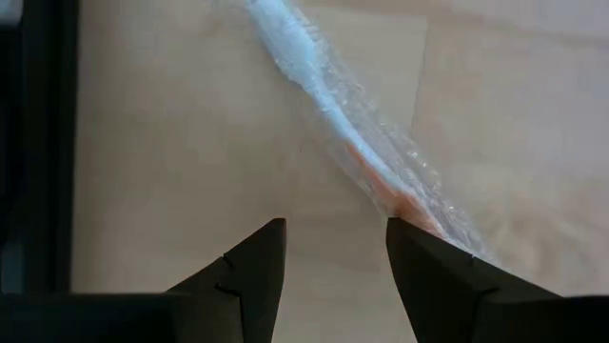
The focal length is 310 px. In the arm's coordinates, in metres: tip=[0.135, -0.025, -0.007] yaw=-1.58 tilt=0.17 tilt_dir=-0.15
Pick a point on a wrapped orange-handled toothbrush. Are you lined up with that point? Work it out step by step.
Wrapped orange-handled toothbrush: pixel (381, 176)
Where the gripper would land: (331, 215)
Gap right in the picture ≈ 0.019 m
Gap up in the picture ≈ 0.016 m
Picture right, in the arm's axes = (cos(yaw), sin(yaw)) = (cos(-1.58), sin(-1.58)) = (-0.009, -1.000)
Picture up, in the arm's axes = (-sin(yaw), cos(yaw)) = (1.000, -0.009)
Move = gap right × picture right + gap up × picture up = 0.019 × (-0.009, -1.000) + 0.016 × (1.000, -0.009) = (0.016, -0.019) m
Goal = tip + move = (0.135, -0.025) + (0.016, -0.019) = (0.151, -0.044) m
Distance to move = √(0.016² + (-0.019)²) = 0.025 m
Lined up (within 0.02 m)? 0.025 ≥ 0.02, so no
